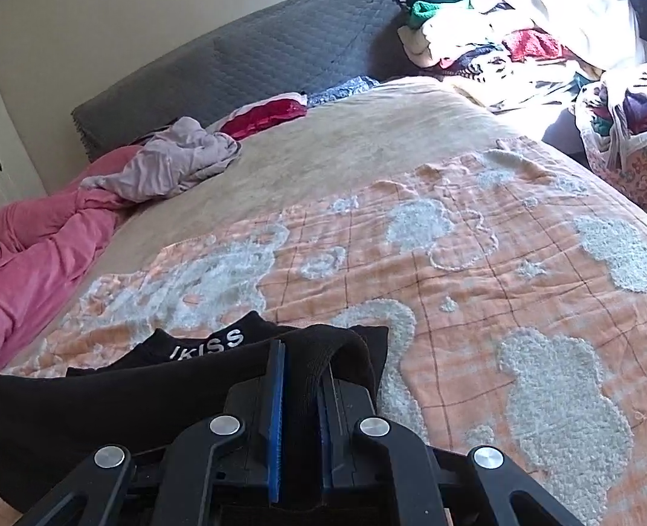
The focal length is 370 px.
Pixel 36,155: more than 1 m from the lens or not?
yes
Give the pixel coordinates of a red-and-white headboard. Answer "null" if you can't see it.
null
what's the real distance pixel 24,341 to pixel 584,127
~1.83 m
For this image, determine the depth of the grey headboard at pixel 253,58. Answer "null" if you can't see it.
~1.79 m
